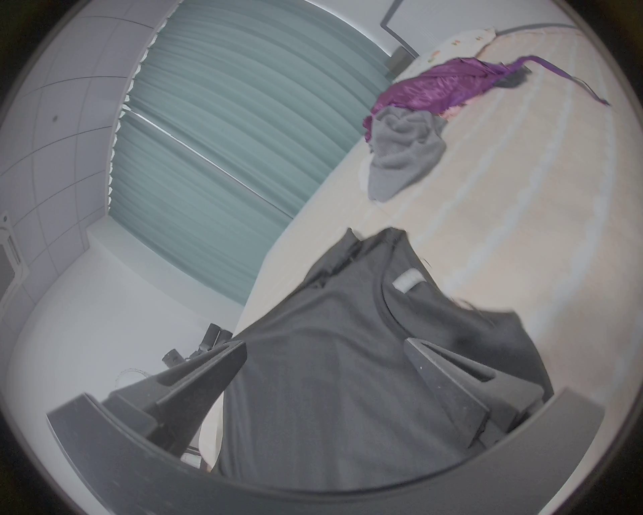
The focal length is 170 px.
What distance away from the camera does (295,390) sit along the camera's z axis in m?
0.220

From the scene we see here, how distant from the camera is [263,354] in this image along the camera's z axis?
37.0cm

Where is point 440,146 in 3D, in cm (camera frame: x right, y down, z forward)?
(20.3, -18.9, 22.7)

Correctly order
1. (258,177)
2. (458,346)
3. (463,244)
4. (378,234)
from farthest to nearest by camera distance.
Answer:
(258,177), (378,234), (463,244), (458,346)

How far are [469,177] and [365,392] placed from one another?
0.277m

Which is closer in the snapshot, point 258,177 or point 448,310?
point 448,310

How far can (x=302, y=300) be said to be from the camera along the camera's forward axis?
36.5 centimetres

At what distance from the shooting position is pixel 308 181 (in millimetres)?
1488

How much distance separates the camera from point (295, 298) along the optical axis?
0.393 meters

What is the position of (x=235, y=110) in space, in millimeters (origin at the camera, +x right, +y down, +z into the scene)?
(-719, -1243, 1095)

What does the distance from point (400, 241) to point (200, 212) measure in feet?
6.748

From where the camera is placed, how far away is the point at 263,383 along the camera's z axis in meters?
0.300

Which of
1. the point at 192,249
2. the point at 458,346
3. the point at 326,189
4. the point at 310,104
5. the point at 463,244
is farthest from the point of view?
the point at 192,249

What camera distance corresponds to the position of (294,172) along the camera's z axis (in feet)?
4.715

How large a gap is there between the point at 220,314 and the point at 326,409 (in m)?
2.536

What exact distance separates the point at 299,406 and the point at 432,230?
28.8 cm

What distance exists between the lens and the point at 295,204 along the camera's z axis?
5.274ft

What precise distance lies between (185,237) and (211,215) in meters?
0.553

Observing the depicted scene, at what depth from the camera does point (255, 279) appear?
216.4 cm

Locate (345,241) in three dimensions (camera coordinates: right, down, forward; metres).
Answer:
(0.044, -0.029, 0.310)

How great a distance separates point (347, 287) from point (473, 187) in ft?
0.721

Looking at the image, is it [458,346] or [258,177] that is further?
[258,177]

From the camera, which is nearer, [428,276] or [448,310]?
[448,310]
